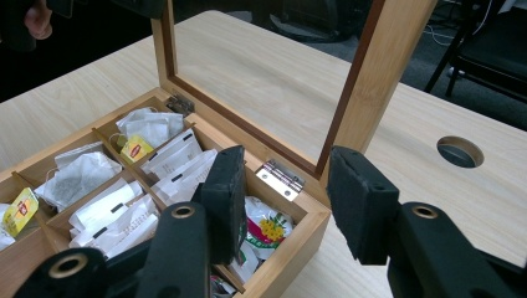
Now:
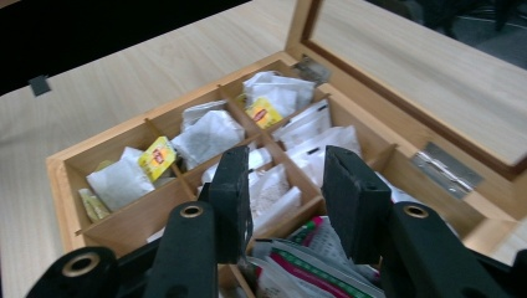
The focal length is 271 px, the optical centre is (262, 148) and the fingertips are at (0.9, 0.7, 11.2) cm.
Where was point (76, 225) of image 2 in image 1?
out of view
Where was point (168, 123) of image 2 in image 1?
[42, 172]
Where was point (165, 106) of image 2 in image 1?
[37, 155]
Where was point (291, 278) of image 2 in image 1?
out of view
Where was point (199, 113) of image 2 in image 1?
[72, 158]
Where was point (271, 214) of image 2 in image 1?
[127, 244]
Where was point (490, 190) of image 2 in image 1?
[310, 189]
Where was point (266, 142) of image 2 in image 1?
[135, 175]
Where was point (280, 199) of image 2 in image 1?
[137, 228]
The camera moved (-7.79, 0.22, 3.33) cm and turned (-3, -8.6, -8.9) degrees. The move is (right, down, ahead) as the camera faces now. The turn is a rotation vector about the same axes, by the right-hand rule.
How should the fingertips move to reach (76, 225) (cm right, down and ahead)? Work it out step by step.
Same point in image 1: out of view, so can't triangulate
Estimated depth ≈ 17.1 cm
Right of the camera ≈ -11.9 cm
Down from the camera ≈ 4.9 cm
From the fingertips = (right, down, depth) − fingertips = (-11.9, 4.9, 17.1) − (0.9, 0.7, 11.2) = (-12.8, 4.2, 5.9) cm
Between the fingers? no
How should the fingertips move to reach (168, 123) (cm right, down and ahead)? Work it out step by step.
Same point in image 1: (42, 172)
Lens distortion: small
Corrected for the turn = (42, 172) rotated by (3, 8.6, 8.9) degrees = (103, 128)
Disparity in x = 103 − 168 = -65 px
Pixels from centre = 103 − 262 = -159 px
Depth = (focal length × move right − pixels from centre × move ahead) ÷ disparity = (271 × (-7.79) − (-159) × 3.33) ÷ (-65) = (-2111.09 − (-529.47)) ÷ (-65) = -1581.62 ÷ (-65) = 24.3 cm
Right of the camera = (x − centre x) × depth ÷ focal length = (168 − 262) × 24.3 ÷ 271 = -8.4 cm
Down from the camera = (y − centre y) × depth ÷ focal length = (123 − 148) × 24.3 ÷ 271 = -2.2 cm
From the fingertips = (right, down, depth) − fingertips = (-8.4, -2.2, 24.3) − (0.9, 0.7, 11.2) = (-9.3, -2.9, 13.1) cm
Between the fingers? no
